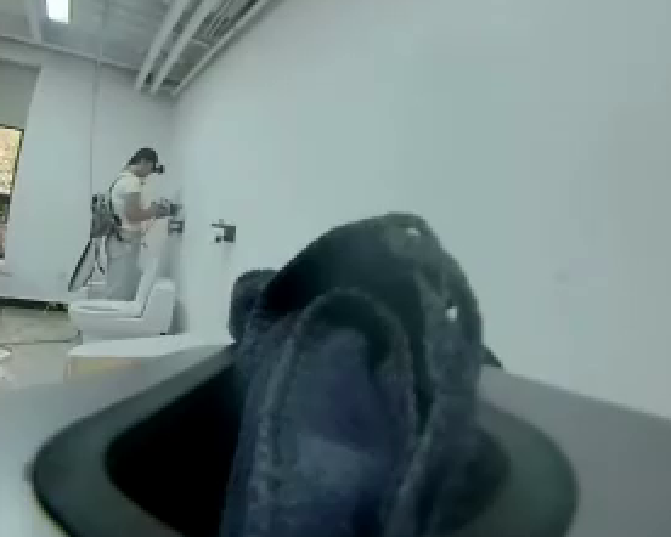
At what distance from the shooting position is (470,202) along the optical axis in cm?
88.2

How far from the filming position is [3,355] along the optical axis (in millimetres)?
1976

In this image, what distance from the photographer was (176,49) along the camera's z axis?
244.9 cm

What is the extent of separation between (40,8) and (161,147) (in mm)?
1862

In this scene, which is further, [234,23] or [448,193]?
[234,23]

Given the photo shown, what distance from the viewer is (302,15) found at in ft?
4.977

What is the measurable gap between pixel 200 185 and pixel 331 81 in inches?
63.06

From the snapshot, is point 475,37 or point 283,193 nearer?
point 475,37

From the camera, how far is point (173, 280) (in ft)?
9.790

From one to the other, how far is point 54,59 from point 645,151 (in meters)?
4.571

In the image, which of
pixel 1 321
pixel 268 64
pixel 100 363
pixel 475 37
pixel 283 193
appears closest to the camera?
pixel 475 37

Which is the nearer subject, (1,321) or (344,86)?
(344,86)

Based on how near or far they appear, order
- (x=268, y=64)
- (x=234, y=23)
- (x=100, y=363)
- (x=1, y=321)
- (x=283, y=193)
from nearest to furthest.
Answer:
(x=100, y=363), (x=283, y=193), (x=268, y=64), (x=234, y=23), (x=1, y=321)

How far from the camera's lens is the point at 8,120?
273.1 centimetres

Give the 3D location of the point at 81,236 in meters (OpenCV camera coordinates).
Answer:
(-2.574, -0.207, 3.280)

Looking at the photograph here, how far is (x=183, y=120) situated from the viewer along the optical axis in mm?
3202

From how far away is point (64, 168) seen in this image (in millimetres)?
3075

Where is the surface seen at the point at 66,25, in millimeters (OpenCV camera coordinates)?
(-2651, -2231, 2510)

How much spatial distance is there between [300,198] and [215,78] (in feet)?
5.815

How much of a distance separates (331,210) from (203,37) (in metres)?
2.139

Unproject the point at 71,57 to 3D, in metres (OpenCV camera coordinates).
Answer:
(-2.808, -2.088, 2.867)

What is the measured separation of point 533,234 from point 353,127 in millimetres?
730

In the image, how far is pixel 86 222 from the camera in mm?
3288
